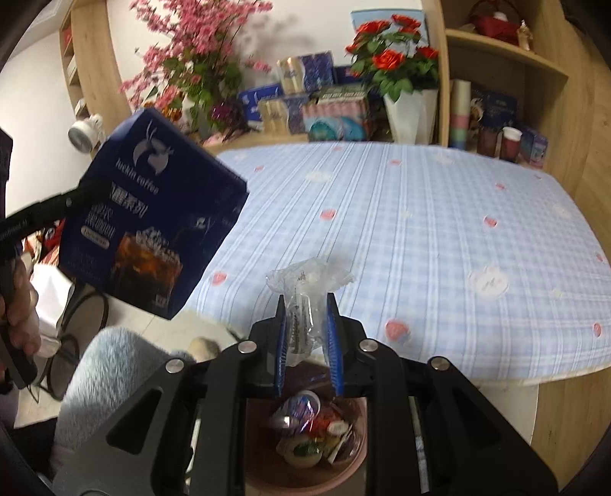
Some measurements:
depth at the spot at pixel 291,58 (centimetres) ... 68.6
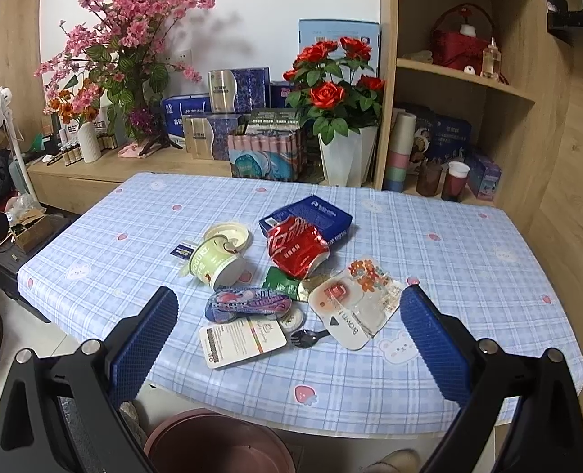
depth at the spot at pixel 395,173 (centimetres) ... 72.2
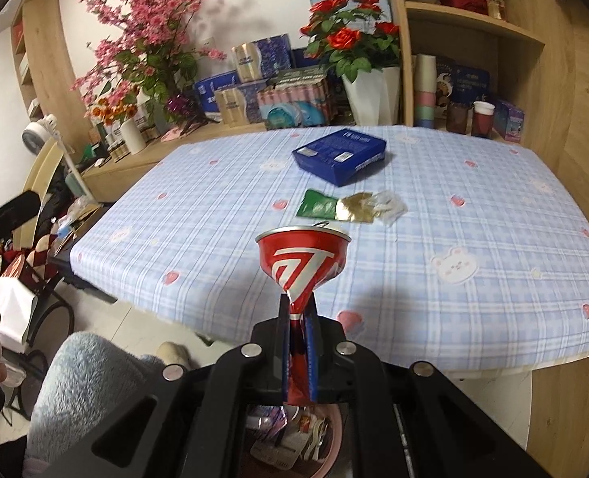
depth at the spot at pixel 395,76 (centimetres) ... 52.8
